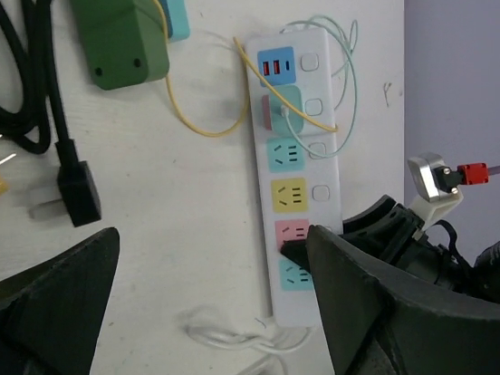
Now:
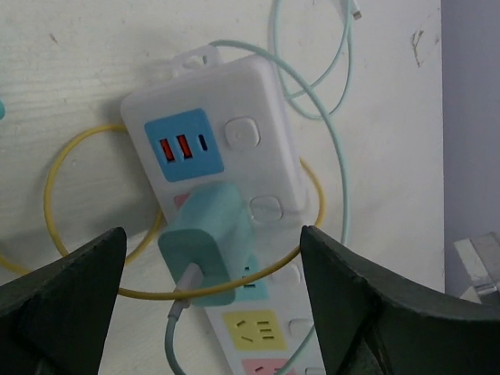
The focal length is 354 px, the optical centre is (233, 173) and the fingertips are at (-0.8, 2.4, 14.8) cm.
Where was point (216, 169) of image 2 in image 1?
[291, 81]
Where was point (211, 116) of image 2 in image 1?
[296, 51]
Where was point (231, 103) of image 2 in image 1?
[307, 45]
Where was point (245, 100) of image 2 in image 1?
[315, 44]
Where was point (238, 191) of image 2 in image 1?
[301, 94]
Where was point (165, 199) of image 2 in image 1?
[257, 99]
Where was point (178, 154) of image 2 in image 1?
[272, 71]
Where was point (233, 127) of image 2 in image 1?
[306, 57]
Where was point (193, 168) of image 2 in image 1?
[278, 79]
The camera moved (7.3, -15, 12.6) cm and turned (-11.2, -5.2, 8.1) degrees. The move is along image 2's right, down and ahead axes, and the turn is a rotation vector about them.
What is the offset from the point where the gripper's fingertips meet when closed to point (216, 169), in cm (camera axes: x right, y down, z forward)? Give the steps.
In image 1: (291, 81)
Lens distortion: small
With the camera's turn undone = (291, 81) rotated by (11.2, 5.2, -8.1) degrees = (310, -11)
Shift in y = -11 - 169 = -180 px
Pixels from centre = -11 - 173 = -184 px
Depth = (focal length * move down - pixels from centre * move ahead) / shift = (354 * (-15) - (-184) * 12.6) / (-180) = (-5310 - (-2318.4)) / (-180) = -2991.6 / (-180) = 16.6 cm
Right of the camera = (x - centre x) * depth / focal length = (216 - 233) * 16.6 / 354 = -0.8 cm
Down from the camera = (y - centre y) * depth / focal length = (169 - 173) * 16.6 / 354 = -0.2 cm
Offset = (right, down, depth) - fingertips = (-0.8, -0.2, 16.6) - (-0.8, 2.4, 14.8) = (0.0, -2.6, 1.8) cm
Between the fingers? no
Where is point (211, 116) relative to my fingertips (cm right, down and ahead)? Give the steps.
In image 1: (296, 51)
Lens distortion: small
With the camera's turn undone = (296, 51) rotated by (11.2, 5.2, -8.1) degrees = (312, -48)
Shift in y = -48 - 116 = -164 px
Pixels from centre = -48 - 173 = -221 px
Depth = (focal length * move down - pixels from centre * move ahead) / shift = (354 * (-15) - (-221) * 12.6) / (-164) = (-5310 - (-2784.6)) / (-164) = -2525.4 / (-164) = 15.4 cm
Right of the camera = (x - centre x) * depth / focal length = (211 - 233) * 15.4 / 354 = -1.0 cm
Down from the camera = (y - centre y) * depth / focal length = (116 - 173) * 15.4 / 354 = -2.5 cm
Offset = (right, down, depth) - fingertips = (-1.0, -2.5, 15.4) - (-0.8, 2.4, 14.8) = (-0.2, -4.9, 0.6) cm
Between the fingers? no
